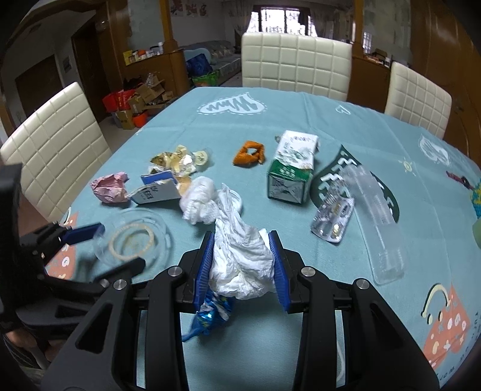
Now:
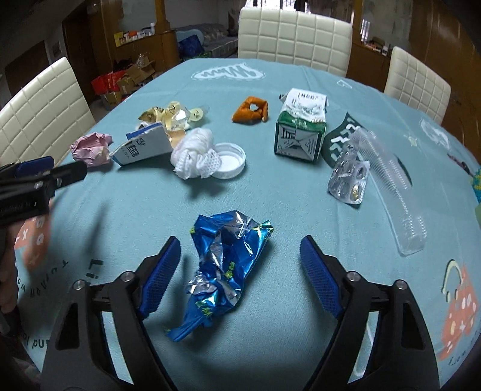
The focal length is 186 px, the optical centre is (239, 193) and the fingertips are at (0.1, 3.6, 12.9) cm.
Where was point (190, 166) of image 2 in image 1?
[195, 214]
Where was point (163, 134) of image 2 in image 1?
[172, 184]
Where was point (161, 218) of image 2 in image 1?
[173, 253]
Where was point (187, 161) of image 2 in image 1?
[192, 210]
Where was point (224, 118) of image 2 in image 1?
[226, 160]
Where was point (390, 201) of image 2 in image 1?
[371, 236]
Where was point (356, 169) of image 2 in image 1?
[341, 207]
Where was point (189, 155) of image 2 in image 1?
[194, 205]
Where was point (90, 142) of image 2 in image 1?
[109, 182]
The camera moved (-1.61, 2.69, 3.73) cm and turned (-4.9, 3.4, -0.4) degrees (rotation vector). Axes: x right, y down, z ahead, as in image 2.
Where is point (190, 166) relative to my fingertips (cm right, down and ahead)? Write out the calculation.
Same point in image 1: (195, 214)
Lens distortion: small
Corrected for the turn = (195, 214) rotated by (4.9, -3.4, 0.4) degrees = (183, 198)
Parallax in y = 198 - 166 = 32 px
Pixels from centre = 198 - 193 = 5 px
Depth = (focal length · move down - pixels from centre · move ahead) / parallax = (186 · 2.69 - 5 · 3.73) / 32 = (500.34 - 18.65) / 32 = 481.69 / 32 = 15.1 cm
Right of the camera ≈ -4.1 cm
Down from the camera ≈ -2.2 cm
Offset = (right, down, depth) - fingertips = (-4.1, -2.2, 15.1) - (0.1, 3.6, 12.9) = (-4.2, -5.8, 2.2) cm
Between the fingers? no
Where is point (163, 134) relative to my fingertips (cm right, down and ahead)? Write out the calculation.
Same point in image 1: (172, 184)
Lens distortion: too large to triangulate
Depth by eye ≈ 15.0 cm
Right of the camera ≈ -6.8 cm
Down from the camera ≈ -5.2 cm
Offset = (right, down, depth) - fingertips = (-6.8, -5.2, 15.0) - (0.1, 3.6, 12.9) = (-6.9, -8.8, 2.1) cm
Between the fingers? no
